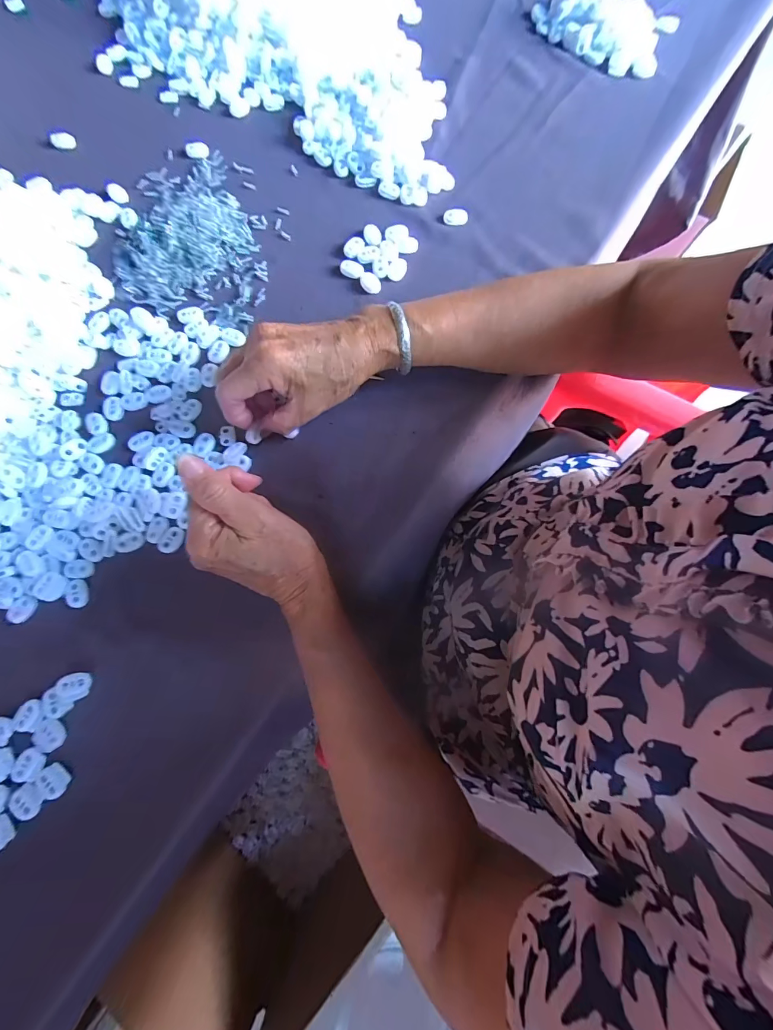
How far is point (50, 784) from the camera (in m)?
0.28
